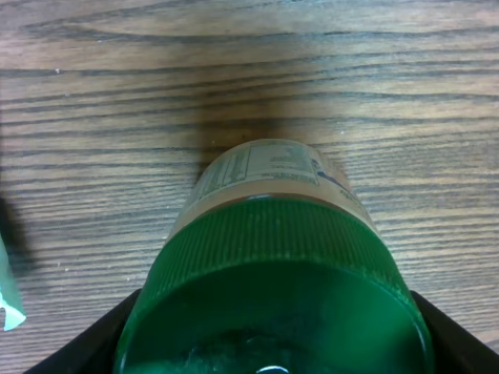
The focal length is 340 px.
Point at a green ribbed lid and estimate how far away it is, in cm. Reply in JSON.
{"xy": [274, 293], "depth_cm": 6.1}
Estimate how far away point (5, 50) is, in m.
0.12
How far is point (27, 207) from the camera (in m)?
0.14
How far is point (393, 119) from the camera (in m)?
0.14
